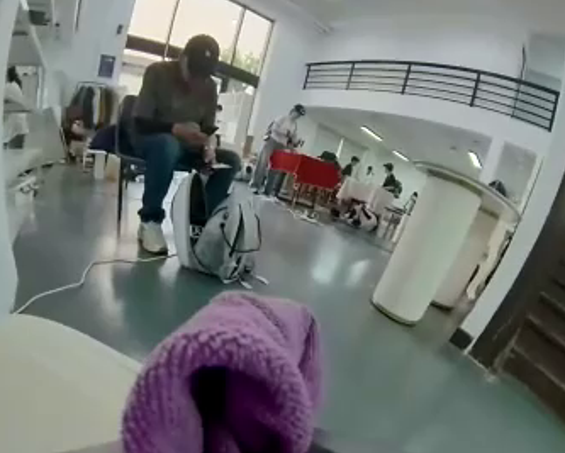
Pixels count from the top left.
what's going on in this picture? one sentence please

a purple knitted item is up close in front of the camera, with a person in a dark cap sitting on a chair by a backpack and other people around tables further back in a big room.

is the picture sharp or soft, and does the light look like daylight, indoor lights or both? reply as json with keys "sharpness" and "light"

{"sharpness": "soft", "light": "both"}

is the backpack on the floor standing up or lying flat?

it's standing upright.

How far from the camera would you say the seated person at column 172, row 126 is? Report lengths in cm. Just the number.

126.7

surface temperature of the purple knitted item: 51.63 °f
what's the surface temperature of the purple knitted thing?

51.63 °f

